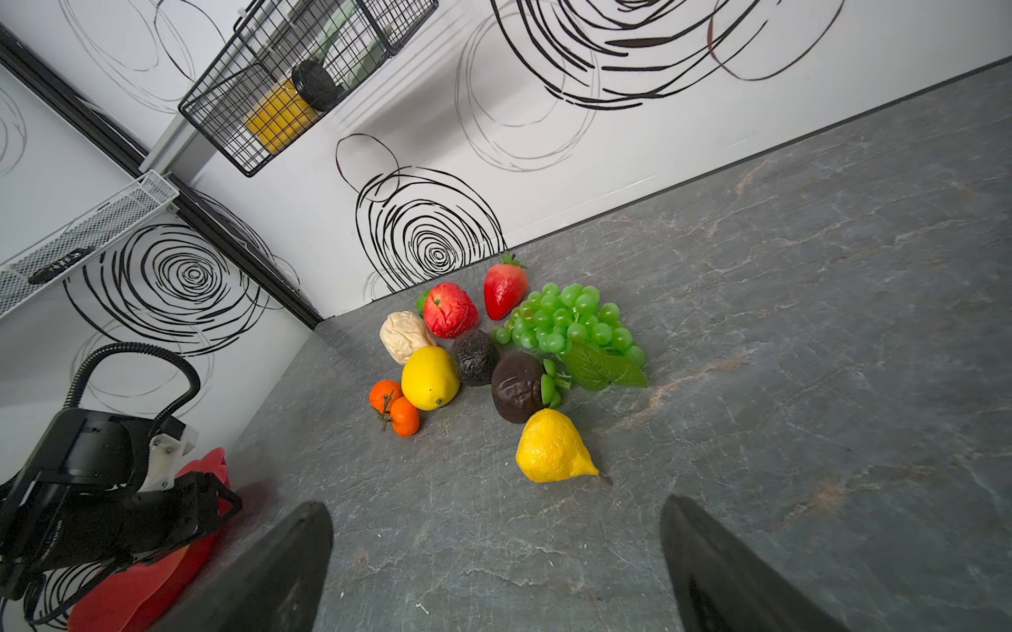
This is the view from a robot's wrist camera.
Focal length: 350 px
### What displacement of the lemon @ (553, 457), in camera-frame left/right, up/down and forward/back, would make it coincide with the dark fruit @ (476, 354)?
Left by 6.3 cm, up by 5.9 cm, forward by 11.8 cm

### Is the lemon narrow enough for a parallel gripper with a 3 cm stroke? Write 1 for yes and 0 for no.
0

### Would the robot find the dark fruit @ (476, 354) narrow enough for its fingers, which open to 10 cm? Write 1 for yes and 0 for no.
1

